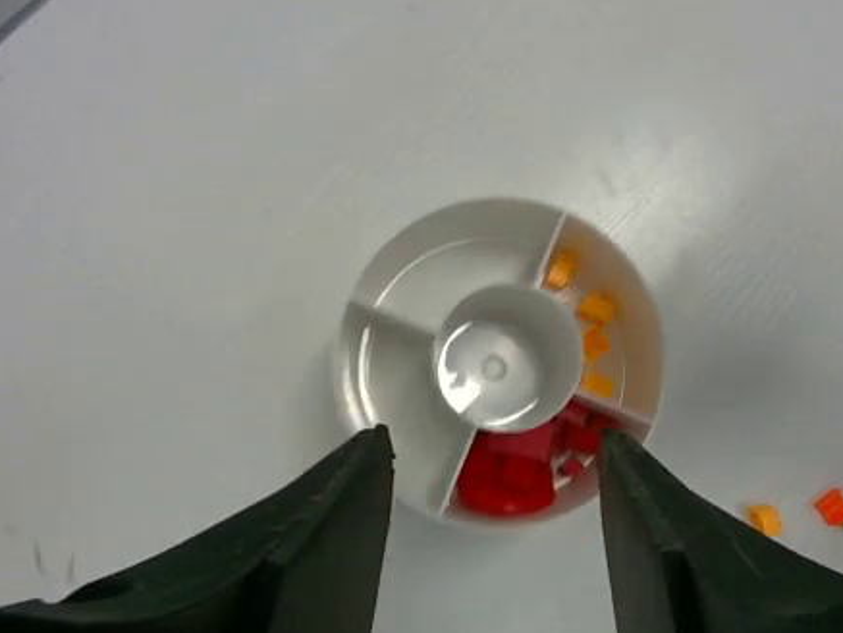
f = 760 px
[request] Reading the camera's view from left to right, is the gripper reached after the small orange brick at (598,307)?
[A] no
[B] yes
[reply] A
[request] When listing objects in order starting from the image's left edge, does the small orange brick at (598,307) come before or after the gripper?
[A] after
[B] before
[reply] A
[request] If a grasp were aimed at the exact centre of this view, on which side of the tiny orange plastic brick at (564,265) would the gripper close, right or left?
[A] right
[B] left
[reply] B
